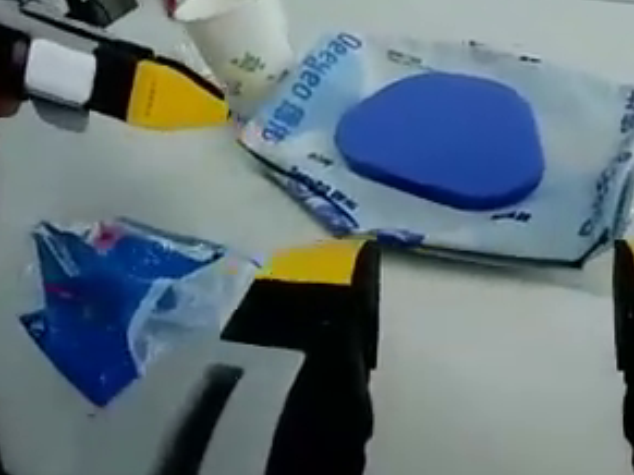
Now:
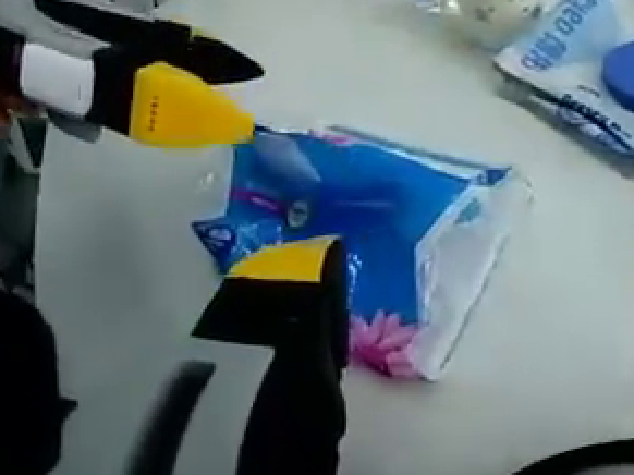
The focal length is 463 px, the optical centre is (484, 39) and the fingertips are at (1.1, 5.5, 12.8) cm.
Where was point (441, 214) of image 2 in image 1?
[139, 306]
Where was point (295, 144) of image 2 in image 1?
[65, 243]
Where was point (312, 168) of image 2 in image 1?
[74, 264]
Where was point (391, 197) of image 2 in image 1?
[113, 291]
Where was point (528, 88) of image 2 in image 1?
[264, 162]
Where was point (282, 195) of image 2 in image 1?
[71, 287]
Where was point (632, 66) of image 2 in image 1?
[363, 126]
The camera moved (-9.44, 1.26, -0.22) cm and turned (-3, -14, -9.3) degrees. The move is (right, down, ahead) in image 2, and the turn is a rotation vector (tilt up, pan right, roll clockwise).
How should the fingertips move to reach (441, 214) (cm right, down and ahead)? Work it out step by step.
Match in image 1: (139, 306)
Lens distortion: too large to triangulate
Depth by eye ≈ 15.0 cm
Right of the camera ≈ -1.5 cm
Down from the camera ≈ 6.0 cm
Offset = (right, down, depth) − fingertips = (-1.5, 6.0, 15.0) − (1.1, 5.5, 12.8) = (-2.6, 0.5, 2.2) cm
Between the fingers? no
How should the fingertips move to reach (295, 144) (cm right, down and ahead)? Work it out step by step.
Match in image 1: (65, 243)
Lens distortion: too large to triangulate
Depth by eye ≈ 18.7 cm
Right of the camera ≈ -8.3 cm
Down from the camera ≈ 4.6 cm
Offset = (right, down, depth) − fingertips = (-8.3, 4.6, 18.7) − (1.1, 5.5, 12.8) = (-9.4, -0.9, 5.9) cm
Between the fingers? no
